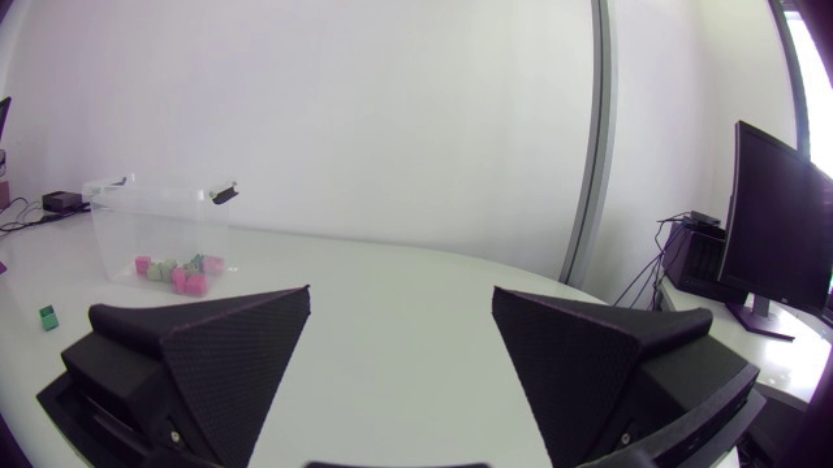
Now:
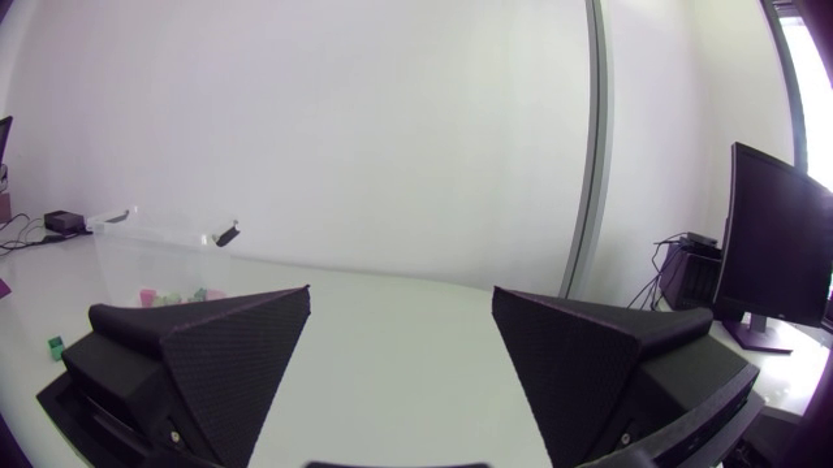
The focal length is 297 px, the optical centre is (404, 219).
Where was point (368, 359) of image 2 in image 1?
[370, 324]
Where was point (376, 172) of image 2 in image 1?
[378, 140]
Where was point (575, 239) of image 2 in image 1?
[579, 210]
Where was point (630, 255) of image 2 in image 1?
[633, 233]
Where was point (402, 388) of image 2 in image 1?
[406, 353]
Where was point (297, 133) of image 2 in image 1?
[297, 102]
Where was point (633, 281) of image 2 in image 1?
[635, 259]
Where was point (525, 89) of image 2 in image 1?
[527, 61]
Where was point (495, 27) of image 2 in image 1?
[497, 1]
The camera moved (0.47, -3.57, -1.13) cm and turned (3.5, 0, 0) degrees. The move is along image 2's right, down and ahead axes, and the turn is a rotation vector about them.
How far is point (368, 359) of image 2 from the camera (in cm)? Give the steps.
Same point in image 1: (370, 324)
Lens distortion: too large to triangulate
Estimated depth ~ 42.2 cm
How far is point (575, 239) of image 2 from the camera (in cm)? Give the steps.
Same point in image 1: (579, 210)
Lens distortion: too large to triangulate
Estimated depth ~ 66.7 cm
